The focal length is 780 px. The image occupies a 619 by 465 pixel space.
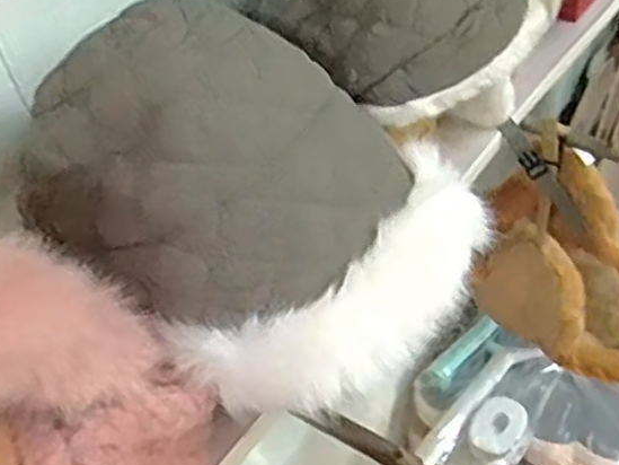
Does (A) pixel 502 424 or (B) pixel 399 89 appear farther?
(A) pixel 502 424

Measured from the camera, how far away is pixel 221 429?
0.502m

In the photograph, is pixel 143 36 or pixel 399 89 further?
pixel 399 89

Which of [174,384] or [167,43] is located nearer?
[167,43]

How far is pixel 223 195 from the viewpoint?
432 millimetres

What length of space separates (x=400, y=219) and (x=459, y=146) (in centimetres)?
26.6

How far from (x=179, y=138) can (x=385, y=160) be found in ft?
0.435

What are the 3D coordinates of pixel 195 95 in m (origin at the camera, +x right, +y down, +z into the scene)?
(-0.058, -0.073, 0.428)

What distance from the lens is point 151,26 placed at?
0.443 meters

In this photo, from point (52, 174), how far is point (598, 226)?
527 mm

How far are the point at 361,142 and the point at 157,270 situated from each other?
0.143 meters

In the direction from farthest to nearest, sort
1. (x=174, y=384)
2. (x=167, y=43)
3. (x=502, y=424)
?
1. (x=502, y=424)
2. (x=174, y=384)
3. (x=167, y=43)

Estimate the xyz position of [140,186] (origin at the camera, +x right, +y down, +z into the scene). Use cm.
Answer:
(-8.8, -2.6, 44.5)

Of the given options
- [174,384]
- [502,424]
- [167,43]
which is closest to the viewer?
[167,43]

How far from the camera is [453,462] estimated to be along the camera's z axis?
1188 millimetres

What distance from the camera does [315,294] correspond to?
446 mm

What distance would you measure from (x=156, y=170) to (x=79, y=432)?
14.6 cm

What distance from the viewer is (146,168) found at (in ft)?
1.445

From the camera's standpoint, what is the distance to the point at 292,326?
1.474ft

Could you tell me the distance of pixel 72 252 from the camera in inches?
19.16

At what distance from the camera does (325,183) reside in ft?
1.491

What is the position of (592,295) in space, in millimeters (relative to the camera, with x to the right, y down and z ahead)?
(333, 74, 879)

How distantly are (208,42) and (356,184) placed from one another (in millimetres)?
116
